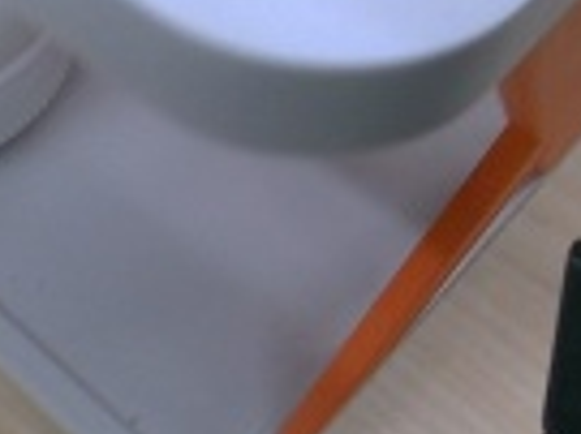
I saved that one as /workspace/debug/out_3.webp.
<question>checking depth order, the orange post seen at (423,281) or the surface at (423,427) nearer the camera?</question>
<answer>orange post seen at (423,281)</answer>
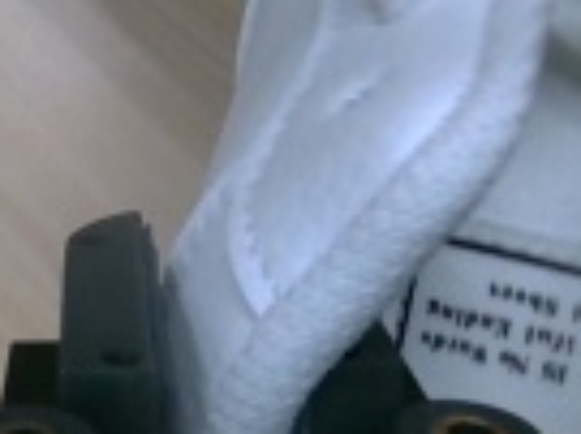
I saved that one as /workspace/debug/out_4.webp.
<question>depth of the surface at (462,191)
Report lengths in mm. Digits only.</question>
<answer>87</answer>
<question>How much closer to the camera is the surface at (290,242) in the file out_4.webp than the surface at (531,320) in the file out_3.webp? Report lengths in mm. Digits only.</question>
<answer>174</answer>
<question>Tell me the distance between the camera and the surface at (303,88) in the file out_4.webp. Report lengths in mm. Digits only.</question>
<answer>97</answer>
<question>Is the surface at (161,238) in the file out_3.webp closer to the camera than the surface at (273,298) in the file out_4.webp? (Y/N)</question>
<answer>N</answer>
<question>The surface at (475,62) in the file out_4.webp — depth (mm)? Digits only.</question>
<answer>91</answer>
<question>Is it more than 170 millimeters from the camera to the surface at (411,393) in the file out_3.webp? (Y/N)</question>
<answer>Y</answer>
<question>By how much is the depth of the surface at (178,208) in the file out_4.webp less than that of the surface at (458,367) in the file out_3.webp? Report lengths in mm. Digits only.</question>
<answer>47</answer>
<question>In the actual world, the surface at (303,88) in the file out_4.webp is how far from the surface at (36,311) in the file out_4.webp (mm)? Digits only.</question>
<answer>117</answer>
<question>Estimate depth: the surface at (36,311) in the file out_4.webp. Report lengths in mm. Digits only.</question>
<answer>195</answer>
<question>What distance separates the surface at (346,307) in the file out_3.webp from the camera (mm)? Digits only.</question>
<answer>246</answer>
